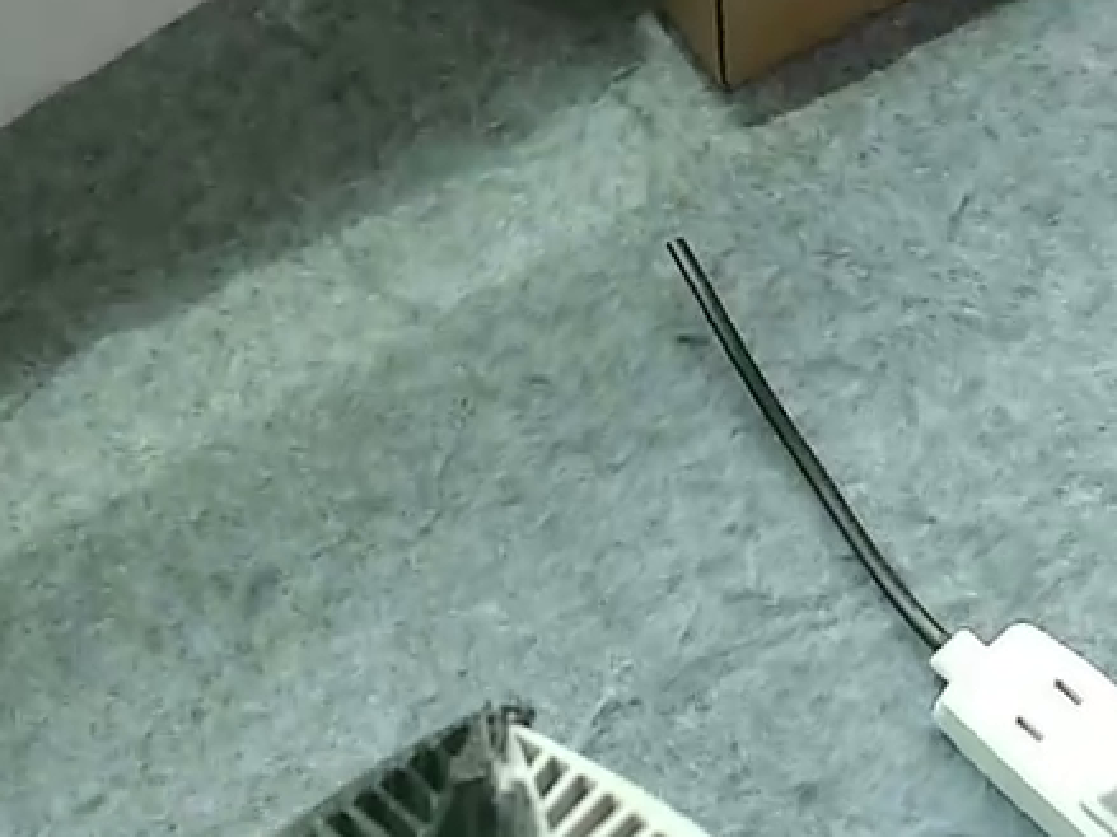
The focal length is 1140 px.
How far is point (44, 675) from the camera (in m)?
0.314
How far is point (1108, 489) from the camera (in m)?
0.275
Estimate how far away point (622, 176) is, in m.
0.336
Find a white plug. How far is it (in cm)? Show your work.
Position in the image: (1047, 726)
Opposite edges: (1003, 793), (1109, 679)
Size in the image = √((1109 - 1003)² + (793 - 679)²) = 156 px
Actual size ≈ 3.3 cm
Depth = focal length · actual size / size in the image = 1140 · 3.3 / 156 = 24.1 cm
